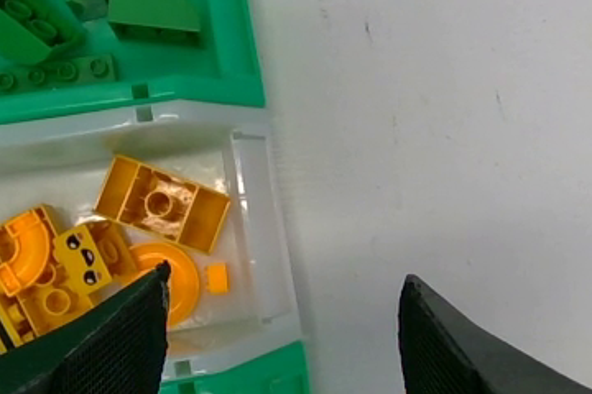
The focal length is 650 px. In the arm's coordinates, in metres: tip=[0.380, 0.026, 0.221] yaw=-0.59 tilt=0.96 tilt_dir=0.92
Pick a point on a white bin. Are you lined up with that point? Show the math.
White bin: pixel (270, 253)
Going straight down, the gripper lands at: (266, 269)
Error right in the picture ≈ 0.002 m
Error up in the picture ≈ 0.008 m
Picture right, in the arm's axes = (cos(yaw), sin(yaw)) = (cos(-0.59), sin(-0.59)) = (0.831, -0.556)
Picture up, in the arm's axes = (-sin(yaw), cos(yaw)) = (0.556, 0.831)
Move = error right × picture right + error up × picture up = 0.002 × (0.831, -0.556) + 0.008 × (0.556, 0.831) = (0.006, 0.006) m
New position = tip + move = (0.380, 0.026) + (0.006, 0.006) = (0.386, 0.032) m
Length of the move = √(0.006² + 0.006²) = 0.008 m
Lined up (within 0.02 m)? 0.008 < 0.02, so yes
